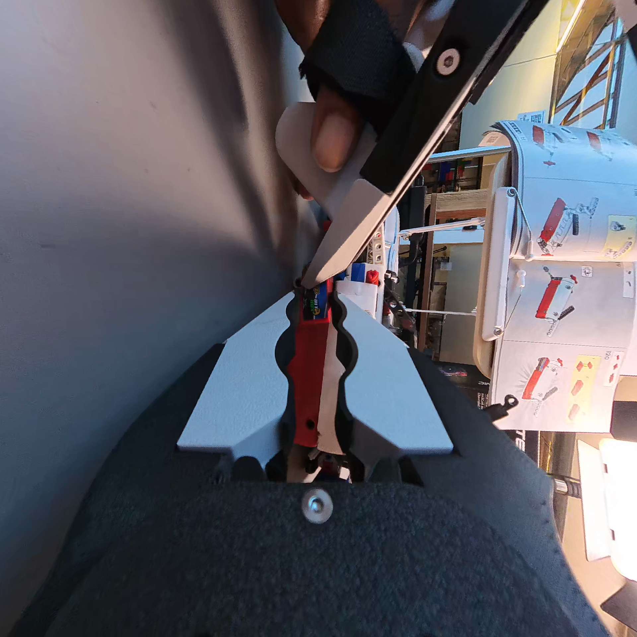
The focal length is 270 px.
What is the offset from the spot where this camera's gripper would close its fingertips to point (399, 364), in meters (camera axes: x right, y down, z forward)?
(0.026, 0.029, -0.066)

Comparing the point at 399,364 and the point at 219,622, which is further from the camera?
the point at 399,364

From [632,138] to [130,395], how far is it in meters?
4.76

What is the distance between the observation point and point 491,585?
0.04 metres

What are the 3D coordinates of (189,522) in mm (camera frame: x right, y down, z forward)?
(-23, 36, 47)

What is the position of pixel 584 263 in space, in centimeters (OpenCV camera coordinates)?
(37.6, -7.7, 37.7)

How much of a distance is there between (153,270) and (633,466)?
2.400ft

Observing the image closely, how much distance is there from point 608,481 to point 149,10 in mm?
780

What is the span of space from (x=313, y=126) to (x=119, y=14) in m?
0.06

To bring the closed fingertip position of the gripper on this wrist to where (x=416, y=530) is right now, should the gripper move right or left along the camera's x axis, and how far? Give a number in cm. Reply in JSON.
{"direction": "right", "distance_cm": 1.7}

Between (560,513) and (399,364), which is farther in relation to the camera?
(560,513)

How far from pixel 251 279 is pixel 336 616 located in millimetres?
112

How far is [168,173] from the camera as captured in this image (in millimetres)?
83

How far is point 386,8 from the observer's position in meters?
0.08

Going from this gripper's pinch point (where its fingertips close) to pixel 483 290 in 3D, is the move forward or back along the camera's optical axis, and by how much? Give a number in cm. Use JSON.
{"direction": "forward", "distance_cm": 23.7}

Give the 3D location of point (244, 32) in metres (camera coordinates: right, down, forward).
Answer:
(-0.030, -0.116, 0.109)

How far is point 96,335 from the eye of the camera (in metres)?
0.07

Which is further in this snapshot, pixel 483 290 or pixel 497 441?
pixel 483 290

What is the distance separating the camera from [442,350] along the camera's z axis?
3.72m

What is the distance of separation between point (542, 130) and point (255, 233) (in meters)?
0.51

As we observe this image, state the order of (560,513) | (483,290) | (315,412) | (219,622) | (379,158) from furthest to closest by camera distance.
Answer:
(560,513), (483,290), (315,412), (379,158), (219,622)

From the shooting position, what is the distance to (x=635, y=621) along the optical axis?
0.37 meters

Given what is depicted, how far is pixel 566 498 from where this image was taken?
50.8 centimetres

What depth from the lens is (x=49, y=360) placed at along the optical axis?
0.199ft

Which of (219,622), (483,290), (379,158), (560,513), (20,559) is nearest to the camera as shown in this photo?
(219,622)

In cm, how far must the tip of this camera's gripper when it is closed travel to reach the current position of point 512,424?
40.8

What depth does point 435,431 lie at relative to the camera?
6.7 centimetres
